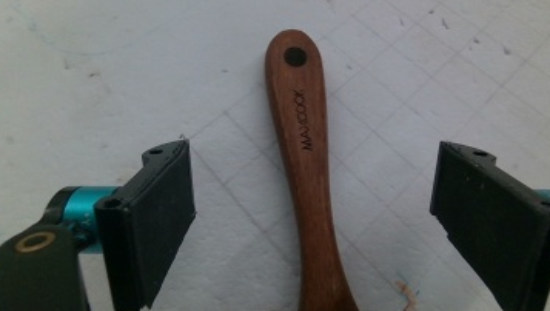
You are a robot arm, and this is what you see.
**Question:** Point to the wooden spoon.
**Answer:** <304, 162>

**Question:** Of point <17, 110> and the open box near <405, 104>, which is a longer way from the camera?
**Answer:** not in this picture

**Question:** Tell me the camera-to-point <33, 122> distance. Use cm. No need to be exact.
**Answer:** 14

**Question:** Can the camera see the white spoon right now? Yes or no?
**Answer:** no

